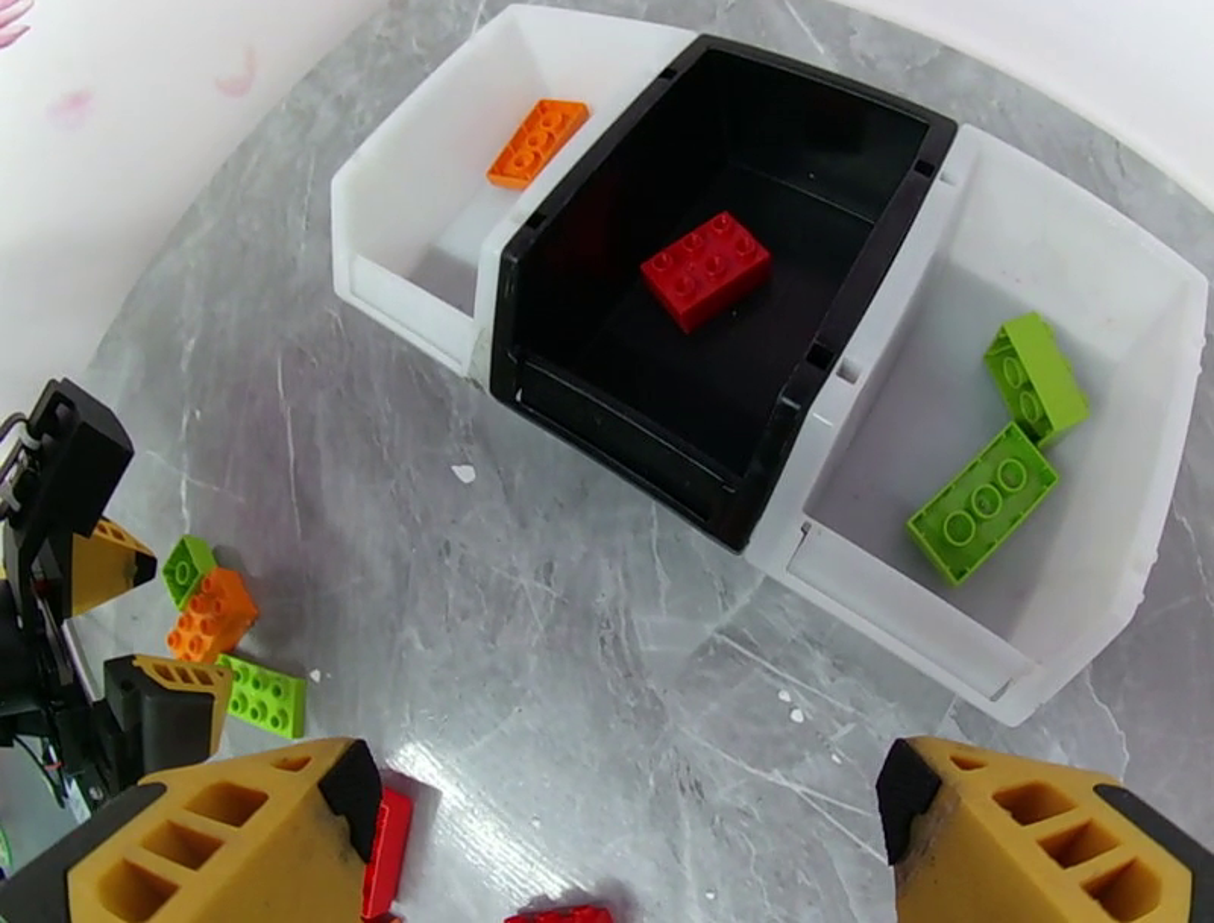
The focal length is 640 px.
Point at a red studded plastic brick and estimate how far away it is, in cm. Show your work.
Pixel: (704, 270)
Edge pixels: (686, 235), (732, 303)
Apparent size = sqrt((732 - 686)^2 + (303 - 235)^2) = 82 px
Real size ≈ 3.6 cm
Depth = focal length * real size / apparent size = 640 * 3.6 / 82 = 28.1 cm
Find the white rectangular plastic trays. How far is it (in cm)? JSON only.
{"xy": [401, 298], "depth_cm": 27.2}
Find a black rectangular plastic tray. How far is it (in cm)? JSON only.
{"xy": [609, 416], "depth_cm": 22.8}
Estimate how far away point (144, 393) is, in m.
0.376
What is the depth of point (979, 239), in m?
0.228
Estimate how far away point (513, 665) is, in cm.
25.4
